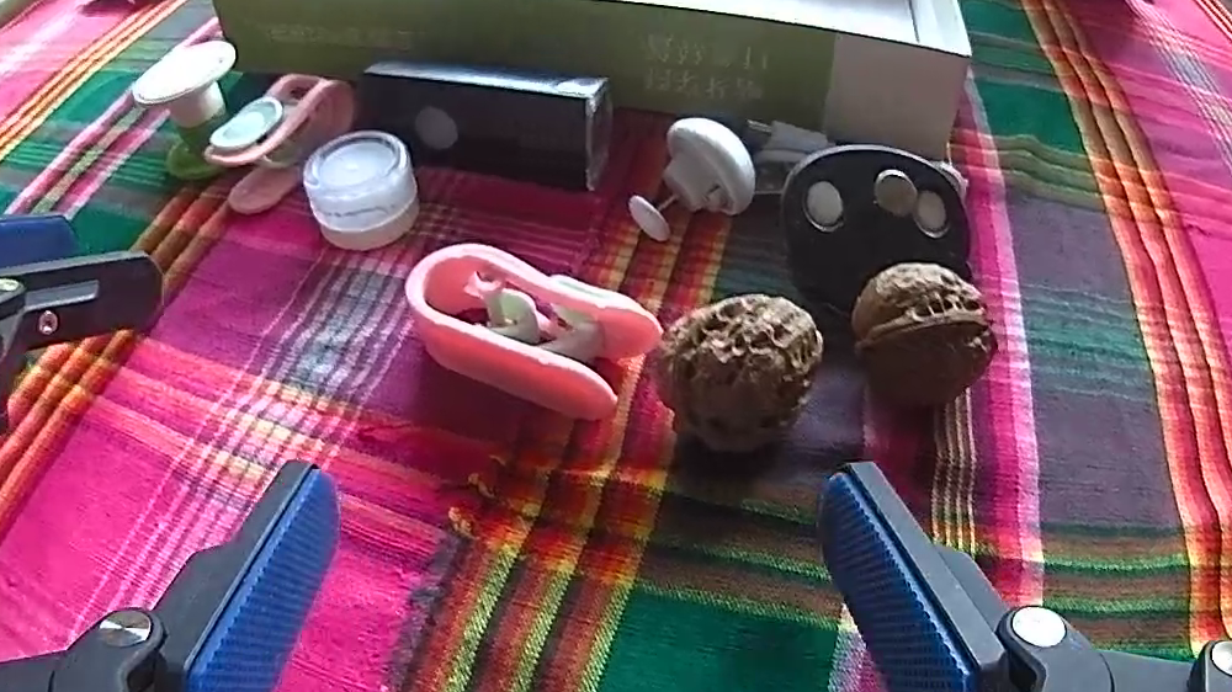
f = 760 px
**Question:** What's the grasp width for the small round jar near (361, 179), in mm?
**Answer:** Somewhere near 27 millimeters.

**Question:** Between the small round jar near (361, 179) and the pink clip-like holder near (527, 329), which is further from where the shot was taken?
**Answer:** The small round jar, it's more distant.

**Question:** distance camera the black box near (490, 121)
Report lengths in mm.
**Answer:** Around 187 millimeters.

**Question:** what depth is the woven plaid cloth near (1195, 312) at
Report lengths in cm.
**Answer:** The woven plaid cloth near (1195, 312) sits about 15.1 centimeters away.

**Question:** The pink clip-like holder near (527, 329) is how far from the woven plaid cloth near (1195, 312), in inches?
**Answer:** It comes to 6.9 inches.

